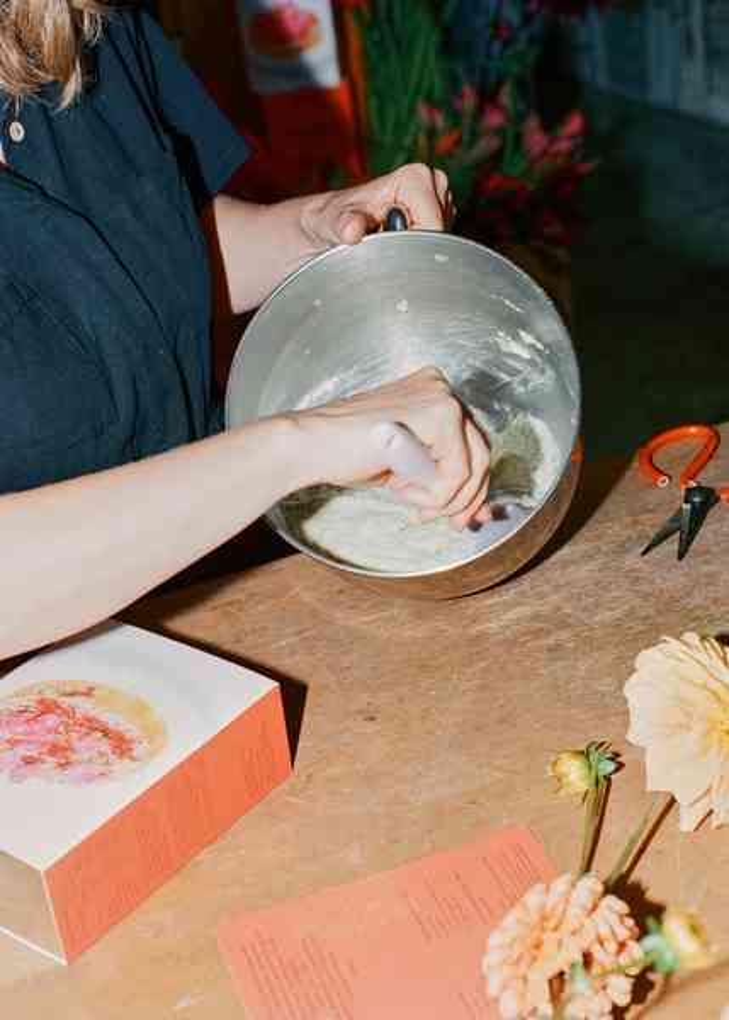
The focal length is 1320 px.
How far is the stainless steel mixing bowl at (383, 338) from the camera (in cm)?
105.7
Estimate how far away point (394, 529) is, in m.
1.02
